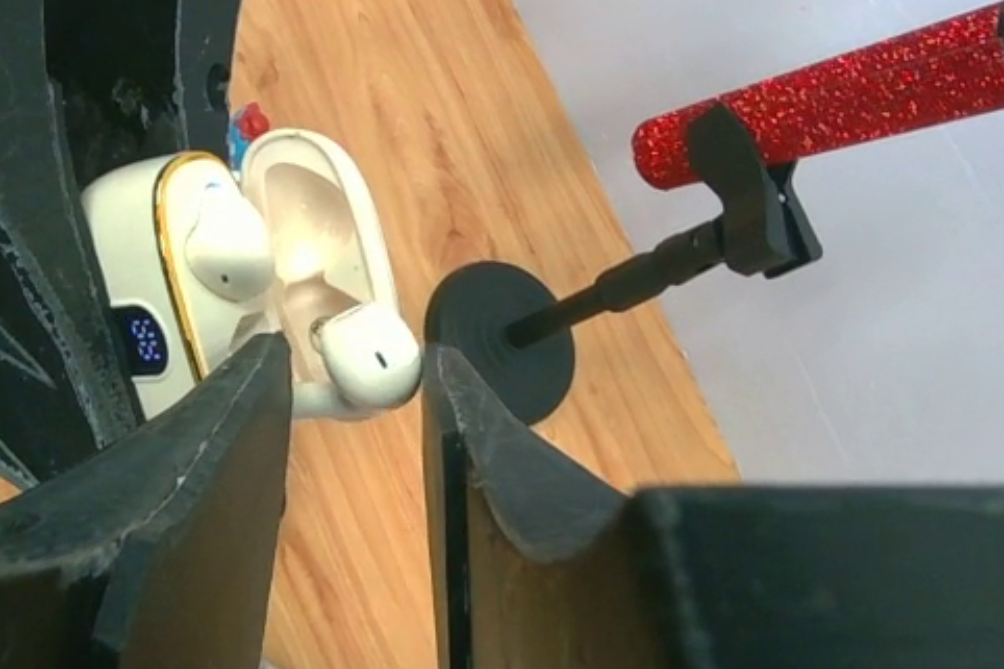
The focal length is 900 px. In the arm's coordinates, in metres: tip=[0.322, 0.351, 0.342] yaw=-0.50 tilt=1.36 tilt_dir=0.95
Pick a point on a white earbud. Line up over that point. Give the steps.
White earbud: at (228, 240)
Going straight down, the gripper lands at: (335, 369)
Gap right in the picture ≈ -0.025 m
Gap up in the picture ≈ 0.013 m
Picture right, in the arm's axes = (cos(yaw), sin(yaw)) = (cos(-0.50), sin(-0.50)) = (0.878, -0.479)
Picture up, in the arm's axes = (-sin(yaw), cos(yaw)) = (0.479, 0.878)
Move = gap right × picture right + gap up × picture up = -0.025 × (0.878, -0.479) + 0.013 × (0.479, 0.878) = (-0.016, 0.023) m
Goal = tip + move = (0.322, 0.351) + (-0.016, 0.023) = (0.306, 0.374) m
Distance to move = √((-0.016)² + 0.023²) = 0.028 m
Lined up before the move (within 0.02 m)? 0.028 ≥ 0.02, so no
